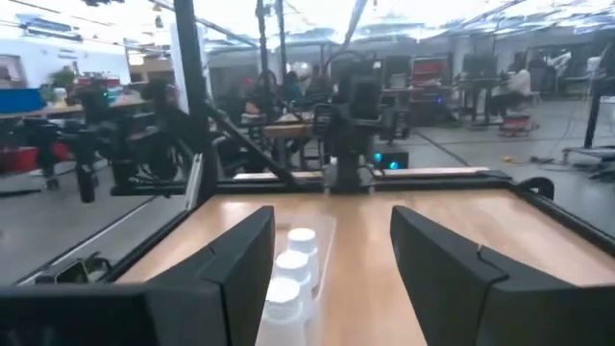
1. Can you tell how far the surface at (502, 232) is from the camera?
That's 0.53 m.
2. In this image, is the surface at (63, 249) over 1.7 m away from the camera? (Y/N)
Y
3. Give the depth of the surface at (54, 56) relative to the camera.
The depth is 3.98 m.
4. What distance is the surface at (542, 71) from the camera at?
Close to 4.53 m.
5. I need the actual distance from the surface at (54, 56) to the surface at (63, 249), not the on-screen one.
Roughly 2.91 m in a straight line.
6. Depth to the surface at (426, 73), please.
Looks like 5.12 m.
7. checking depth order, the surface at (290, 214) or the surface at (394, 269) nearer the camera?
The surface at (394, 269) is the nearer one.
